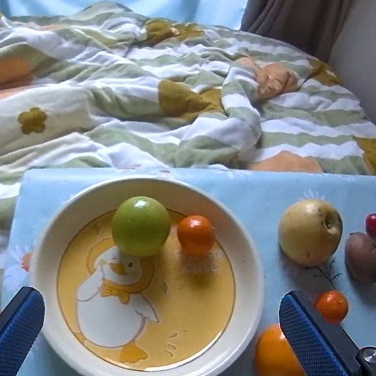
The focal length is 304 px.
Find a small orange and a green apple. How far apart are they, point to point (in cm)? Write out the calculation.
Small orange: pixel (196, 235), depth ≈ 26.5 cm
Green apple: pixel (141, 226), depth ≈ 24.8 cm
Offset across the image ≈ 4.8 cm
Depth offset = 26.5 − 24.8 = 1.7 cm
Distance = √(offset across the image² + depth offset²) = √(4.8² + 1.7²) = 5.1 cm
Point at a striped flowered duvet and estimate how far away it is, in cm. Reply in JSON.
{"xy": [19, 113], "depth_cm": 58.8}
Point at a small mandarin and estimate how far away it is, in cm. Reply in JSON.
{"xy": [331, 306], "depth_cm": 24.9}
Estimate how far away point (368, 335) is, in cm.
25.9
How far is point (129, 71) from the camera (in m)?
0.725
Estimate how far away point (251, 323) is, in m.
0.226
